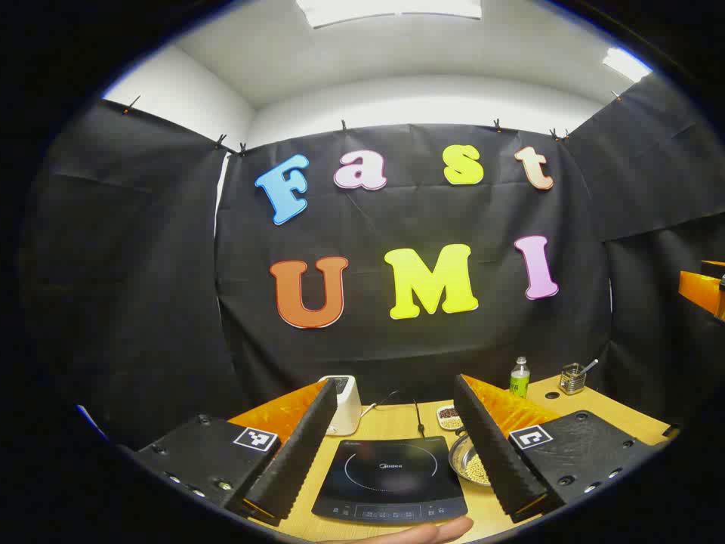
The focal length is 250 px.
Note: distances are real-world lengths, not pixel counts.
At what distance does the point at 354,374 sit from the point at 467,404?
824mm

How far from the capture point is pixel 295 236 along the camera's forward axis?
3.083 ft

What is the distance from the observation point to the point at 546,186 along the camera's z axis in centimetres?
82.1

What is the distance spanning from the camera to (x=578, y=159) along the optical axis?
0.75m

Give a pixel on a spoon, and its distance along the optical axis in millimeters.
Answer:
[591,365], 428 millimeters

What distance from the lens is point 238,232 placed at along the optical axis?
37.51 inches

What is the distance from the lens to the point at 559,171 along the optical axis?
783 millimetres

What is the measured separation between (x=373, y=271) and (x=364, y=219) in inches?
9.24

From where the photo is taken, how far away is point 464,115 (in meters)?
0.99

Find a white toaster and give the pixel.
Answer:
(343,403)

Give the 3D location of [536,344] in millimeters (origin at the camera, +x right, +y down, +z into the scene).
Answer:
(673, 330, 727)

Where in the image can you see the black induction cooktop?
(390, 474)

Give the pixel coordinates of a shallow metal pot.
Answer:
(470,462)

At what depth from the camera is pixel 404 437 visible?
0.51m

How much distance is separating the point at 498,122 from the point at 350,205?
3.254 feet

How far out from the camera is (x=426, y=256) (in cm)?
88.2

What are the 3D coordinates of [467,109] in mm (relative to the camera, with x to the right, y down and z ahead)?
(563, -1093, 1001)

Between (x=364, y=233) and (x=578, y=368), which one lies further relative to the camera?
(x=364, y=233)

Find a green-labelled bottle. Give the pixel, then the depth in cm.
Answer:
(519, 378), 49.6 cm

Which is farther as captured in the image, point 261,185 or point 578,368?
point 261,185

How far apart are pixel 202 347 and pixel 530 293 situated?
128.5 cm
